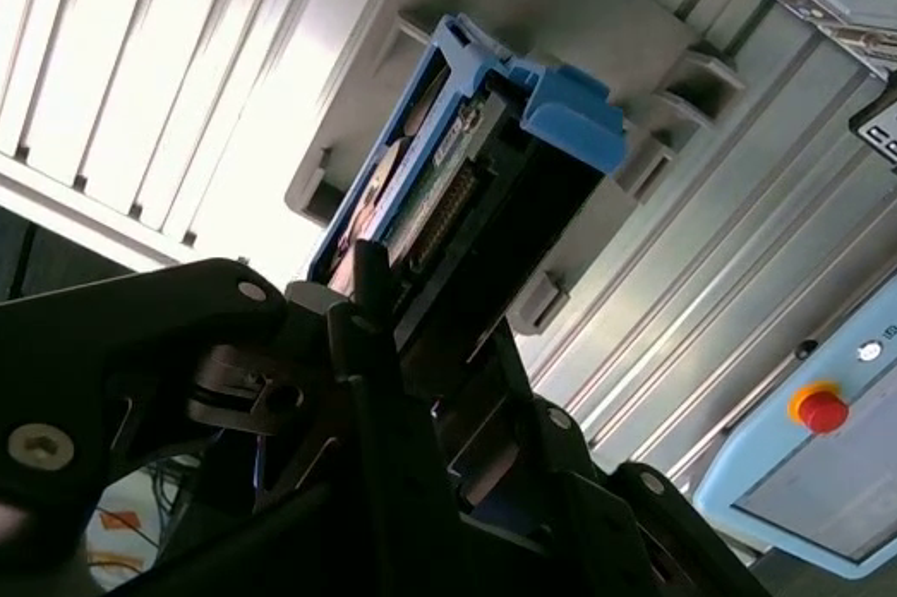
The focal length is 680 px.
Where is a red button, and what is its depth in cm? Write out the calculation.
Pixel: (813, 409)
Edges: (807, 427), (838, 396)
Size in pixels = √((838 - 807)² + (427 - 396)²) = 44 px
True size ≈ 2.9 cm
Distance = focal length × true size / size in pixels = 680 × 2.9 / 44 = 44.8 cm
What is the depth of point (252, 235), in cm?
47.3
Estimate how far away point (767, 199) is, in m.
0.45
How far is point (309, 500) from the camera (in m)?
0.09
